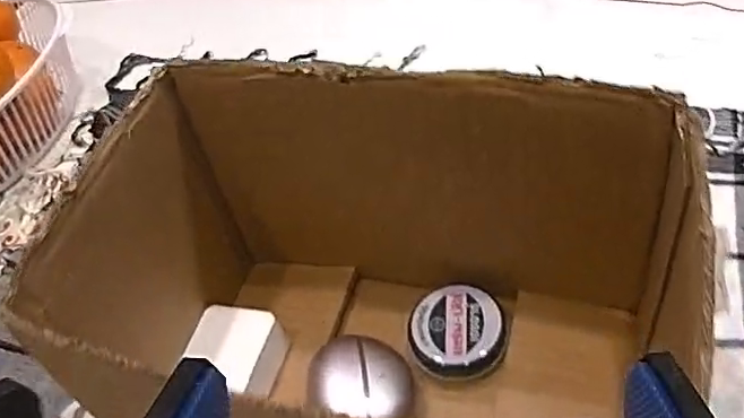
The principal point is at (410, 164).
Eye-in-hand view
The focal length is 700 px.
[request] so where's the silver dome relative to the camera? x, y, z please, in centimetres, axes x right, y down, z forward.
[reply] (-2.7, 9.1, 31.3)
